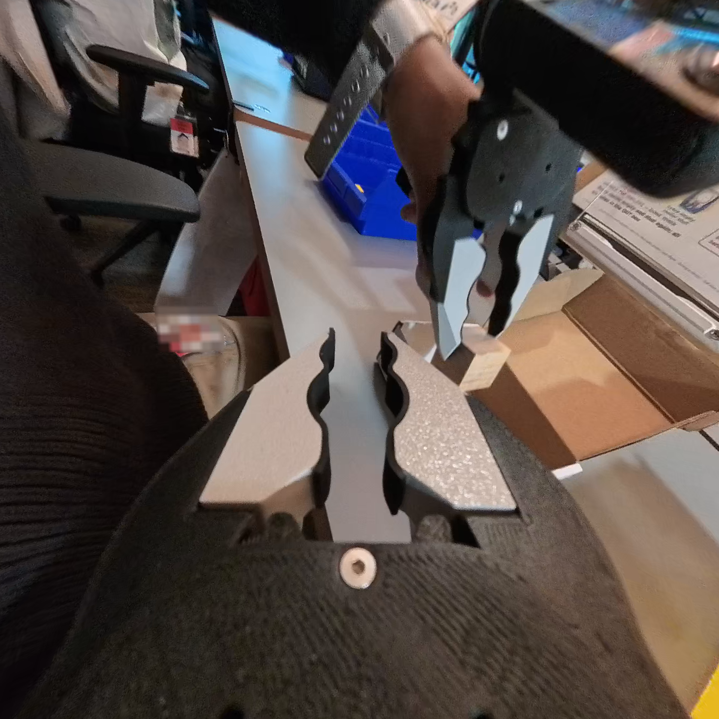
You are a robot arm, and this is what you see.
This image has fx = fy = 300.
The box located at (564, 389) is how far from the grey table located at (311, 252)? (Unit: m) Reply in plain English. Going straight from the grey table located at (311, 252) to the box located at (564, 389) covers 0.324m.
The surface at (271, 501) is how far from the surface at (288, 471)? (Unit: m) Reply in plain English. Going straight from the surface at (288, 471) to the surface at (271, 501) covers 0.008m.
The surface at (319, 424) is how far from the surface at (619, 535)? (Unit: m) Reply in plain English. Going straight from the surface at (619, 535) to the surface at (319, 424) covers 0.341m.
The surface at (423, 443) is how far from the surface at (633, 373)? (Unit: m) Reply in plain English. Going straight from the surface at (633, 373) to the surface at (423, 443) covers 0.314m.
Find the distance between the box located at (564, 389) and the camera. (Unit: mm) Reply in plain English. From the lens, the box located at (564, 389) is about 274mm away.
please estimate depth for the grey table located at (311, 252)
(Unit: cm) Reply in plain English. The grey table located at (311, 252) sits 39.6cm from the camera.
